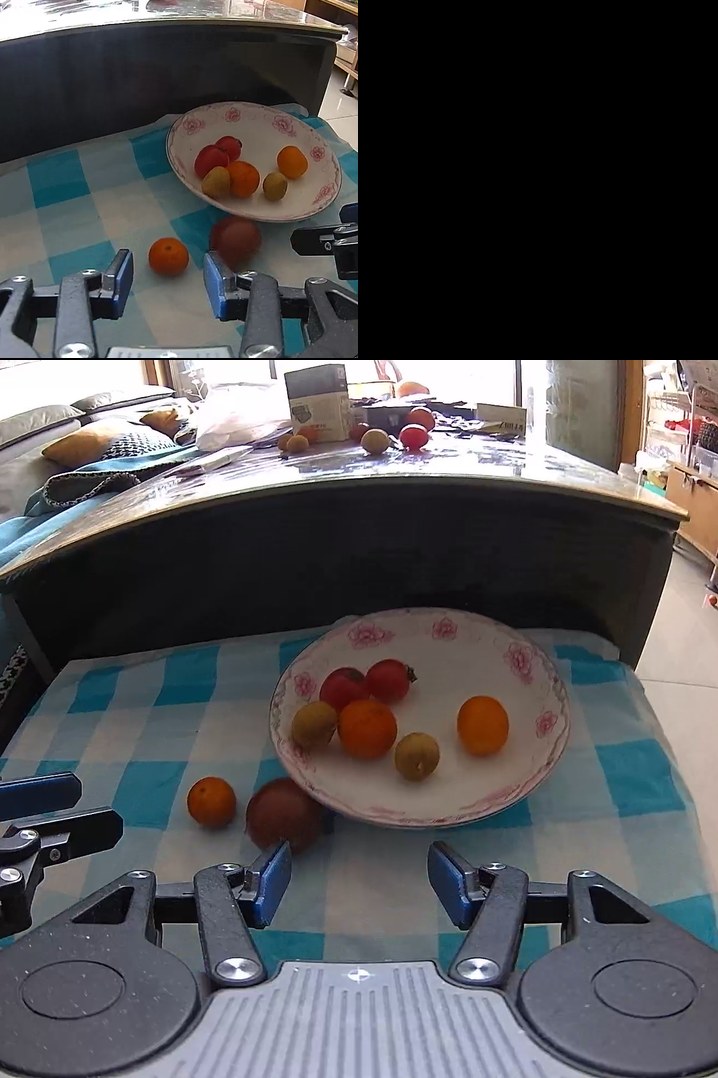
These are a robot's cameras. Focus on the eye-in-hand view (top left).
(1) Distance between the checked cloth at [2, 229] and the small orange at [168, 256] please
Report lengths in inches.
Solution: 6.0 inches
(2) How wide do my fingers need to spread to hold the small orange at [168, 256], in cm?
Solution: 3.2 centimeters
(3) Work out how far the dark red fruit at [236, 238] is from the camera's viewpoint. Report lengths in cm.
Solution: 23.5 centimeters
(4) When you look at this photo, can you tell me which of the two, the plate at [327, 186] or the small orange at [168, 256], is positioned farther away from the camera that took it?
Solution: the plate
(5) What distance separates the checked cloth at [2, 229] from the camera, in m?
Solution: 0.260 meters
